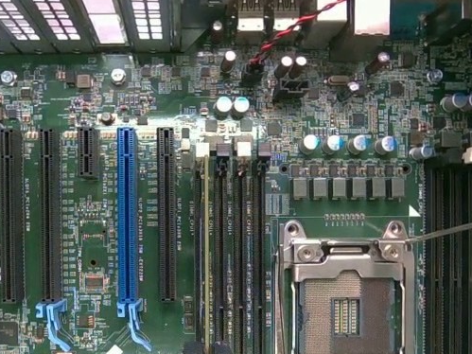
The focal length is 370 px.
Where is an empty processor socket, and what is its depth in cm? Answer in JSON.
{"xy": [342, 311], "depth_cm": 19.9}
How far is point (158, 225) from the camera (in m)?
0.199
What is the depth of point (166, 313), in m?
0.200
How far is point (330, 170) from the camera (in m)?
0.199
